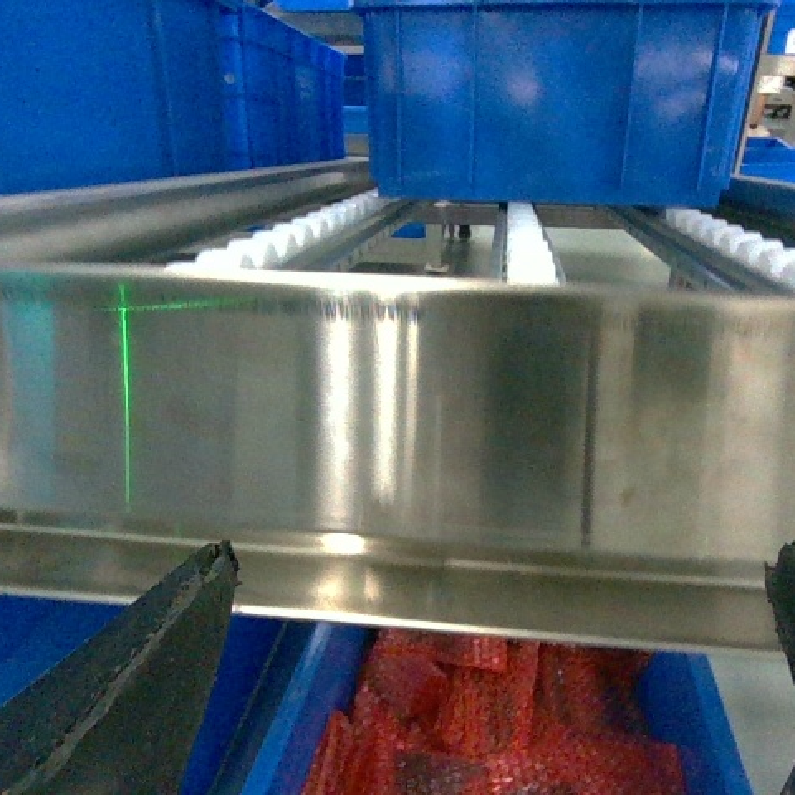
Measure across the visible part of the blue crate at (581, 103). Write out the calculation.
True size ~ 33.9 cm
Opposite edges: (368, 103), (747, 103)
Size in pixels = 747 - 368 = 379 px
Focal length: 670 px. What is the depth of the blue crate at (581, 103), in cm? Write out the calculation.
Distance from the camera = focal length * true size / size in pixels = 670 * 33.9 / 379 = 59.9 cm
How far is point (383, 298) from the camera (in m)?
0.168
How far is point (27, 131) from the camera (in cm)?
38.2
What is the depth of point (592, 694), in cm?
67.4
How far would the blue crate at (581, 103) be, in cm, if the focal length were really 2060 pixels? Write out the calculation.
Distance from the camera = focal length * true size / size in pixels = 2060 * 33.9 / 379 = 184.3 cm
